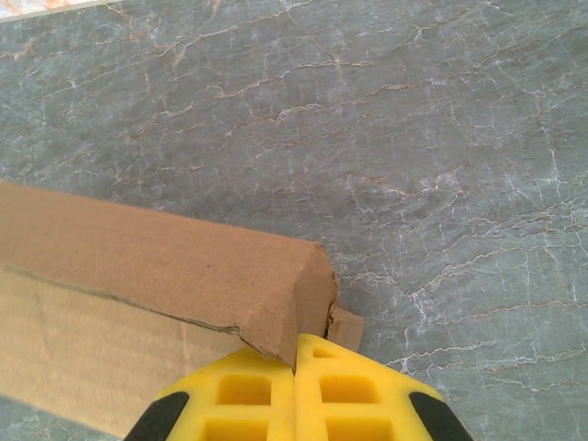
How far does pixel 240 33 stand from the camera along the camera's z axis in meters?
0.34

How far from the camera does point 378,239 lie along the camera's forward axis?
0.26m

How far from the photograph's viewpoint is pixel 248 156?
311 millimetres

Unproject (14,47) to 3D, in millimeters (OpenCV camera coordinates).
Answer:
(-355, -213, 447)

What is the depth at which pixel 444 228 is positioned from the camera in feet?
0.82

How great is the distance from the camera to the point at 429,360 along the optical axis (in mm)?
236

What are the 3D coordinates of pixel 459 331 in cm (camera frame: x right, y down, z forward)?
(10.7, 7.5, 23.4)

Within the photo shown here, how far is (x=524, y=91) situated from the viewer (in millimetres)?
254

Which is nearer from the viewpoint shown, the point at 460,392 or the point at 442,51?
the point at 460,392

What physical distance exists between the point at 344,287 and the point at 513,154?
0.15 meters

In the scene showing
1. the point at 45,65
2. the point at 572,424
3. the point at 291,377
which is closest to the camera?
the point at 291,377

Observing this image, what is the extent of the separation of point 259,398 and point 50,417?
35.0cm

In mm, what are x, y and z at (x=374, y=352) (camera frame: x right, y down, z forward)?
(53, 93, 247)

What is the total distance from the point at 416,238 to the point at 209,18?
0.968 feet

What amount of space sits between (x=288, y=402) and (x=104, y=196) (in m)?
0.35

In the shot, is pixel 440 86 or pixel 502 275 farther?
pixel 440 86

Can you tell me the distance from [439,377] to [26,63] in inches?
21.68

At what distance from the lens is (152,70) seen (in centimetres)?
36.7

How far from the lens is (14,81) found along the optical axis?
432 mm

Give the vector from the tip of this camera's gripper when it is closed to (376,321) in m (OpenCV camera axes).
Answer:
(0.055, 0.037, 0.158)

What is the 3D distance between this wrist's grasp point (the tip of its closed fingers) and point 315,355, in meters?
0.01

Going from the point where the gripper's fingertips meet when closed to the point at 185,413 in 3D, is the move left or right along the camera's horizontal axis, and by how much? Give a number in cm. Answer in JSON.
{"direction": "left", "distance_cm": 1.9}

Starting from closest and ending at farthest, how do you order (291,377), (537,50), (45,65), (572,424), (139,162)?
(291,377)
(572,424)
(537,50)
(139,162)
(45,65)

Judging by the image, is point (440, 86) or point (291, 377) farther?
point (440, 86)

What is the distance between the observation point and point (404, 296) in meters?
0.25

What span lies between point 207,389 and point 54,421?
34.9 cm

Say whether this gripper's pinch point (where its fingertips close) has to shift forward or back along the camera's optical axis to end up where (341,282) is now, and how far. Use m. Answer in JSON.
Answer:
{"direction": "forward", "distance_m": 0.171}
